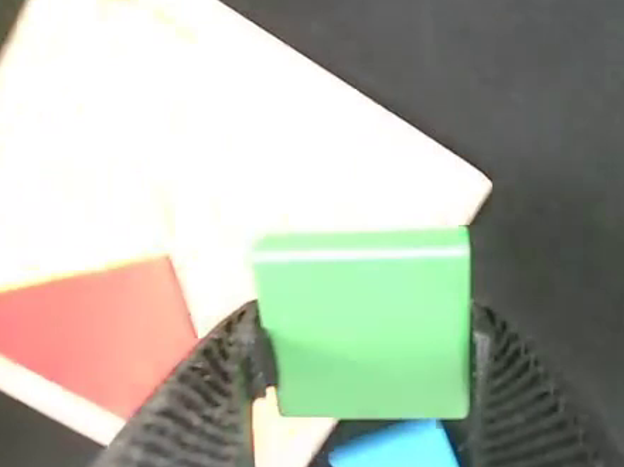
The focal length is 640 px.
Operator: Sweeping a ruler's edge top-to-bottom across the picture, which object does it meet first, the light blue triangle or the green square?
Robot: The green square.
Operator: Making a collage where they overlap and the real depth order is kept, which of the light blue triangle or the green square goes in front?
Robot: The green square.
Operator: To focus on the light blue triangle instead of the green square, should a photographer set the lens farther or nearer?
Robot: Farther.
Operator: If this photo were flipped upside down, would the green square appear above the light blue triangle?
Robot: No.
